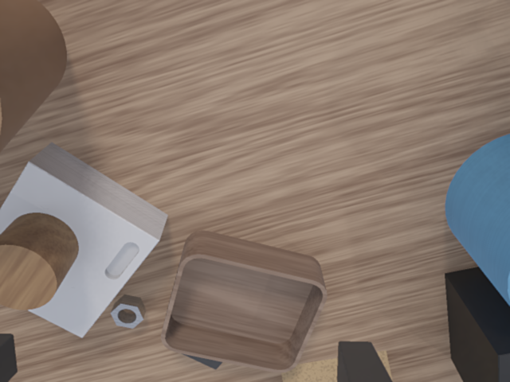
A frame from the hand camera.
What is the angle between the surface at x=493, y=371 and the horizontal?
approx. 90 deg
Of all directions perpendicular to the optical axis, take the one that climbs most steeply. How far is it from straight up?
approx. 64 deg
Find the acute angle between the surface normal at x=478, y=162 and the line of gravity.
approx. 90 deg
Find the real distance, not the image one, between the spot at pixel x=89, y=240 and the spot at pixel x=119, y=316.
approx. 78 millimetres
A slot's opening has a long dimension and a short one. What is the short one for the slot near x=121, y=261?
approx. 9 millimetres
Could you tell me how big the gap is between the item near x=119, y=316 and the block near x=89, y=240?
approx. 8 millimetres
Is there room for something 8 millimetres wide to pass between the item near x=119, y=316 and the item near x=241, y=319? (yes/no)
yes
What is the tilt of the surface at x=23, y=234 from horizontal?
approx. 90 deg
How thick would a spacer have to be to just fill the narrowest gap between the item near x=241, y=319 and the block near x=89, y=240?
approx. 19 millimetres
